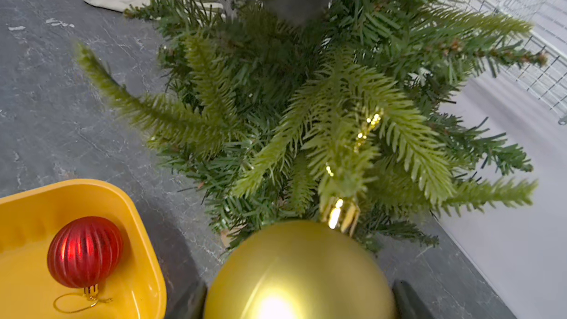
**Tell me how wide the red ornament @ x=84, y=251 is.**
6cm

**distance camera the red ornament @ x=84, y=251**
26cm

